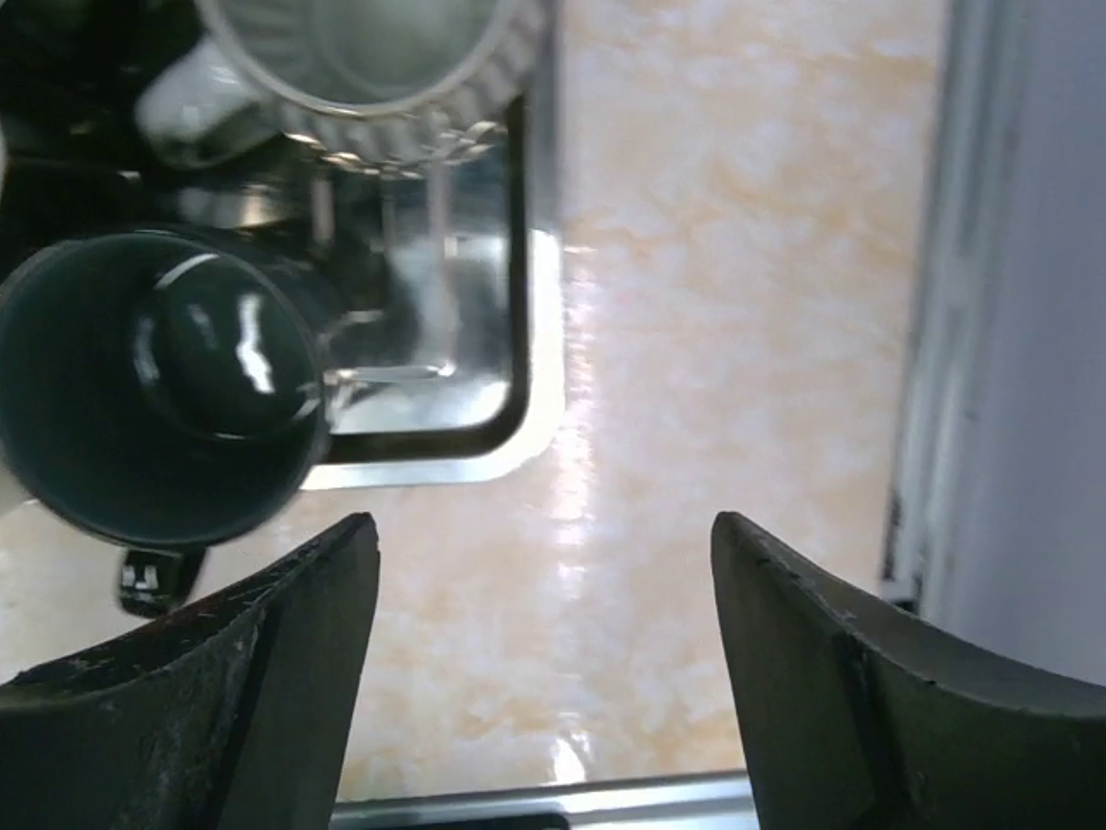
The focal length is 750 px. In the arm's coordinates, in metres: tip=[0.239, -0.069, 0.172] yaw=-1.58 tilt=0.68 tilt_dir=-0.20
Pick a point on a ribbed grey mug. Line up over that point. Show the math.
Ribbed grey mug: at (382, 78)
Where the gripper would land: (491, 392)
Offset right in the picture: about -0.038 m
Offset up in the picture: about 0.116 m
Picture right, in the arm's axes = (cos(yaw), sin(yaw)) = (cos(-1.58), sin(-1.58)) = (-0.009, -1.000)
Picture up, in the arm's axes = (-sin(yaw), cos(yaw)) = (1.000, -0.009)
Move = offset right * picture right + offset up * picture up = -0.038 * (-0.009, -1.000) + 0.116 * (1.000, -0.009) = (0.116, 0.037) m
New position = tip + move = (0.239, -0.069) + (0.116, 0.037) = (0.355, -0.032) m
Distance to move = sqrt(0.116^2 + 0.037^2) = 0.122 m
Already lined up (within 0.02 m)? 0.122 >= 0.02, so no
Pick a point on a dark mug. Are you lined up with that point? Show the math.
Dark mug: at (152, 362)
Where the gripper would land: (491, 392)
Offset right in the picture: about -0.124 m
Offset up in the picture: about 0.015 m
Picture right, in the arm's axes = (cos(yaw), sin(yaw)) = (cos(-1.58), sin(-1.58)) = (-0.009, -1.000)
Picture up, in the arm's axes = (-sin(yaw), cos(yaw)) = (1.000, -0.009)
Move = offset right * picture right + offset up * picture up = -0.124 * (-0.009, -1.000) + 0.015 * (1.000, -0.009) = (0.016, 0.124) m
New position = tip + move = (0.239, -0.069) + (0.016, 0.124) = (0.255, 0.055) m
Distance to move = sqrt(0.016^2 + 0.124^2) = 0.125 m
Lined up (within 0.02 m)? 0.125 >= 0.02, so no
